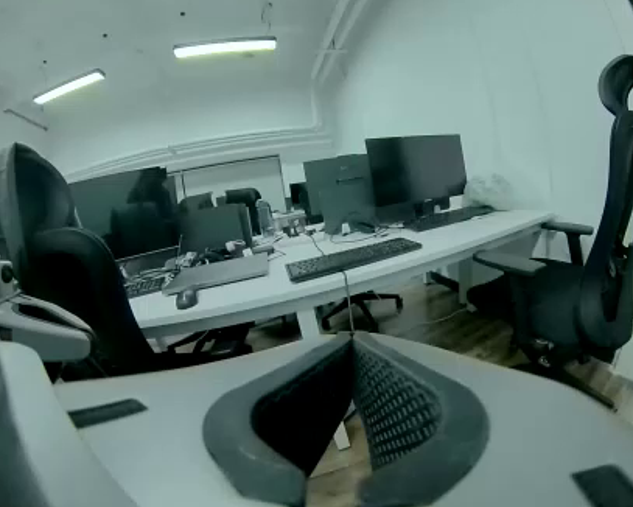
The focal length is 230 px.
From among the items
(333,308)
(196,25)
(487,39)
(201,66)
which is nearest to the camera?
(487,39)

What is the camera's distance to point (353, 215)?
120.4 centimetres

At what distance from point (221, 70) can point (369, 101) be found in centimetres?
234.2

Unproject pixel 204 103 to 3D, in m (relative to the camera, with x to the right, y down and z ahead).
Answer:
(-1.794, -2.210, 3.036)

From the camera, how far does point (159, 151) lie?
3212mm

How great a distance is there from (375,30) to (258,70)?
6.318 feet

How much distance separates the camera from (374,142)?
1.05 metres

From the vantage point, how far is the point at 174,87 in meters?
2.80

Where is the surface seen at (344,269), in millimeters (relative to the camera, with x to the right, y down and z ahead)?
(81, 49, 688)

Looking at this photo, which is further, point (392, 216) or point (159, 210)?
point (392, 216)

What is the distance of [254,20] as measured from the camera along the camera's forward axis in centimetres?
224.2

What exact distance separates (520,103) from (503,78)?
19.7 centimetres

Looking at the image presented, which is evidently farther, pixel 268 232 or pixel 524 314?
pixel 268 232

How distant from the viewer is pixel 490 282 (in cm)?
85.1

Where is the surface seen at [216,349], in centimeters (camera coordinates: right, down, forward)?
(-28.6, 27.7, 65.6)

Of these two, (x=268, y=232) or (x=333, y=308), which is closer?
(x=268, y=232)

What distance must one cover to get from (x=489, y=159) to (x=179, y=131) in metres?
4.02

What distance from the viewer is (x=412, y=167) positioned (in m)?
1.11

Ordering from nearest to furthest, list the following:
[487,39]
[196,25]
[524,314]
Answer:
[524,314]
[487,39]
[196,25]

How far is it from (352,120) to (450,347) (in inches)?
121.32

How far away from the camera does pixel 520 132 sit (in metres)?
0.88

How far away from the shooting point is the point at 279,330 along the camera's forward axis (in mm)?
1859

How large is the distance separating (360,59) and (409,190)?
250.3 cm
